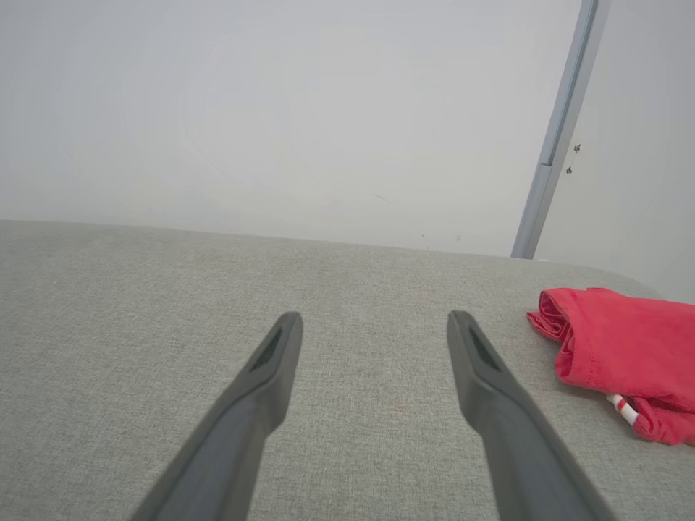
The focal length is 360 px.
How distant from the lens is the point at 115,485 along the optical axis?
0.192 metres

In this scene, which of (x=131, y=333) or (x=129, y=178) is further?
(x=129, y=178)

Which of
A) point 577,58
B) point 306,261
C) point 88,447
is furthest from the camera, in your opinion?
point 577,58

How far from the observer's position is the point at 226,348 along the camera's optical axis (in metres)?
0.272

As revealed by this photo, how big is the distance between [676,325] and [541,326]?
0.322ft

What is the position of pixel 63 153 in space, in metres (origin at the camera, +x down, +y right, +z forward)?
(-0.182, -0.483, 0.614)

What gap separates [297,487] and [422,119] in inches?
20.96

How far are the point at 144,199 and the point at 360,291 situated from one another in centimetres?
50.0

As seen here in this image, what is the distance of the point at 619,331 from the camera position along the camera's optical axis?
0.830ft

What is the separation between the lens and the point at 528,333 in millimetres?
301

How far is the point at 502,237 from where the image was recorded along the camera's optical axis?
65.4 cm

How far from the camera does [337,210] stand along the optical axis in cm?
64.4

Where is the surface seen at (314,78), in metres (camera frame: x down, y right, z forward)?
(-0.278, -0.050, 0.545)

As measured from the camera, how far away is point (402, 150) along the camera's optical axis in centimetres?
59.0

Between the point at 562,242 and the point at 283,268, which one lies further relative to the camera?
the point at 562,242

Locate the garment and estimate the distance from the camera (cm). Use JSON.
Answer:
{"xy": [677, 365], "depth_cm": 23.5}

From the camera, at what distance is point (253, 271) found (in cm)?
37.1

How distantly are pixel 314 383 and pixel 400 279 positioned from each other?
0.160 metres
